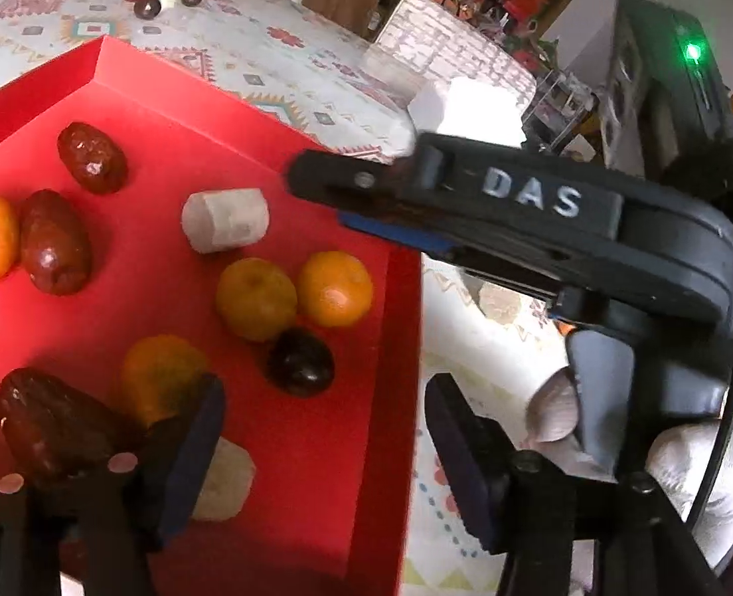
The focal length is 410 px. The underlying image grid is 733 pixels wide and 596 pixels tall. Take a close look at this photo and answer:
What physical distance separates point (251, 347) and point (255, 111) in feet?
0.449

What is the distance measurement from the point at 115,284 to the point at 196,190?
2.96 inches

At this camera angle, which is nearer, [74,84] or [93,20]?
[74,84]

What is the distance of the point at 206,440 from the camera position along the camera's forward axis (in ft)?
0.313

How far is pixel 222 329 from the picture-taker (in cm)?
16.3

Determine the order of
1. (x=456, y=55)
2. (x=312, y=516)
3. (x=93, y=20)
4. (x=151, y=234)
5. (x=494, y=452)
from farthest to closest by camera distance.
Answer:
(x=456, y=55) > (x=93, y=20) > (x=151, y=234) > (x=312, y=516) > (x=494, y=452)

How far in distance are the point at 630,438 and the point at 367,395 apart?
0.393 feet

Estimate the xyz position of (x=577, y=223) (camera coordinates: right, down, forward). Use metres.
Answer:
(0.042, -0.014, 0.073)

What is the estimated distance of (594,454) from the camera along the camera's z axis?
0.340ft

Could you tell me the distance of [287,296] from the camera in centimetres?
15.8

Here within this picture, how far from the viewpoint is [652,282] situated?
0.071 meters

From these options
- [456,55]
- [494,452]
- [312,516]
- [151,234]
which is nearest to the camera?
[494,452]

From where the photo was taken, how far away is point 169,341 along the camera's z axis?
0.394 feet

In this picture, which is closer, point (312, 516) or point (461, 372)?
point (312, 516)

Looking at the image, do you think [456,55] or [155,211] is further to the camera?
[456,55]

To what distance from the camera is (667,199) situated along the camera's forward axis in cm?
6.4

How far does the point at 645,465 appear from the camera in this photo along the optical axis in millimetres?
92

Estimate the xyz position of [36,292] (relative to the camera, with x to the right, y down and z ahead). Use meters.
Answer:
(-0.126, 0.000, 0.119)

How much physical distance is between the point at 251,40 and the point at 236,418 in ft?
1.274

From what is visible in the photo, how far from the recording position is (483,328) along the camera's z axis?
0.281 m

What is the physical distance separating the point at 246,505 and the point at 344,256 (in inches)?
4.48

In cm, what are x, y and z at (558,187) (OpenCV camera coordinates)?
(3.9, -2.2, 7.4)

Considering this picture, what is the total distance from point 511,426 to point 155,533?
225 millimetres
